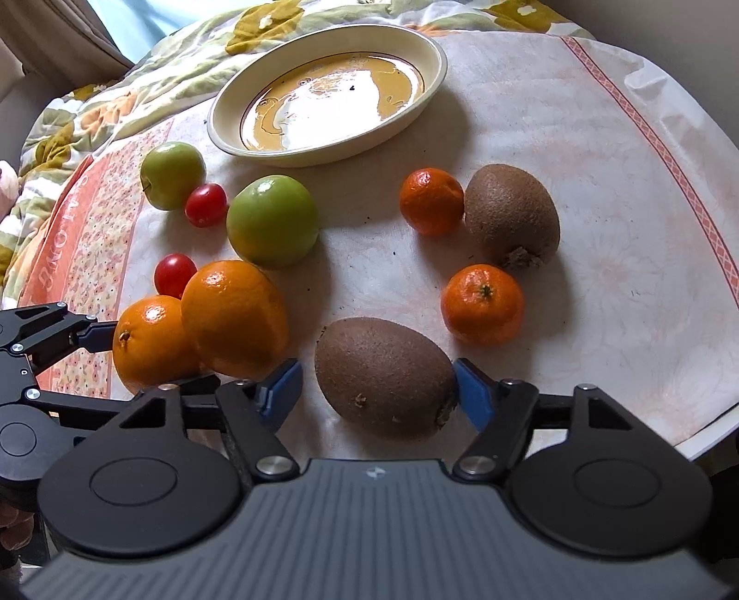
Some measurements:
What is the distance between the camera and the spot at pixel column 456, row 313? Reply in plain English. -> The spot at pixel column 456, row 313 sits about 148 mm away.
What is the distance between the camera and the spot at pixel column 431, row 270? Reply in plain English. -> The spot at pixel column 431, row 270 sits about 184 mm away.
What is the distance between the camera and the spot at pixel column 517, row 448? Reply in plain English. -> The spot at pixel column 517, row 448 sits about 63 mm away.
